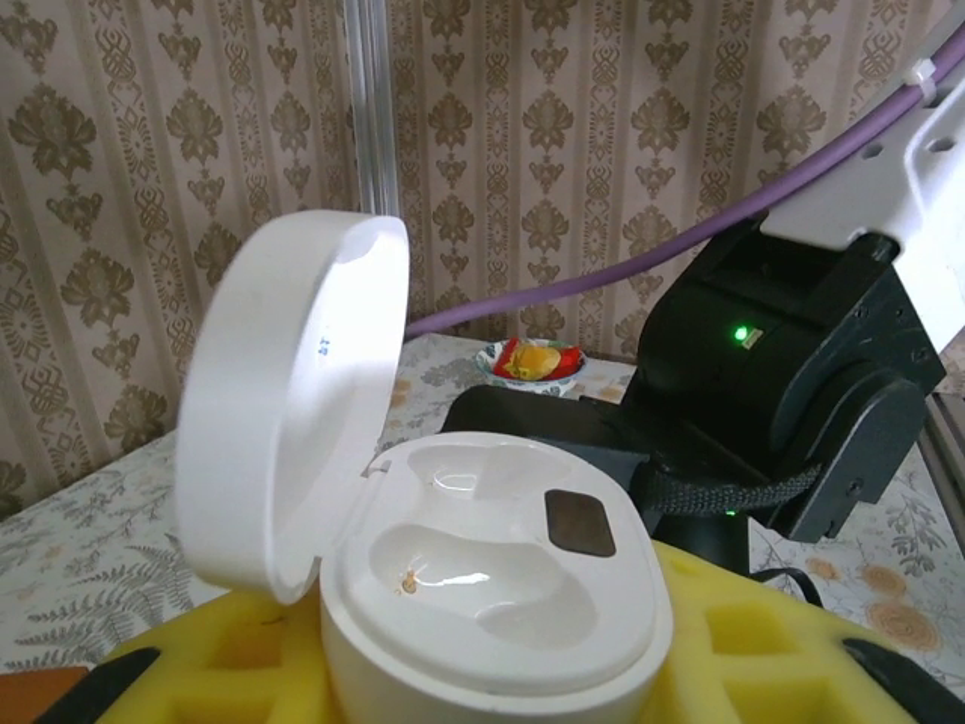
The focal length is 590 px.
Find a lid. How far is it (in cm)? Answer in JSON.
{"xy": [243, 475], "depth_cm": 4.5}
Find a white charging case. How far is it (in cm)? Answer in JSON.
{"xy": [471, 610], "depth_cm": 6.0}
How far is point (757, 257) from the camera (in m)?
0.197
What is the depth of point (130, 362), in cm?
57.9
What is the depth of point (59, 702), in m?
0.053
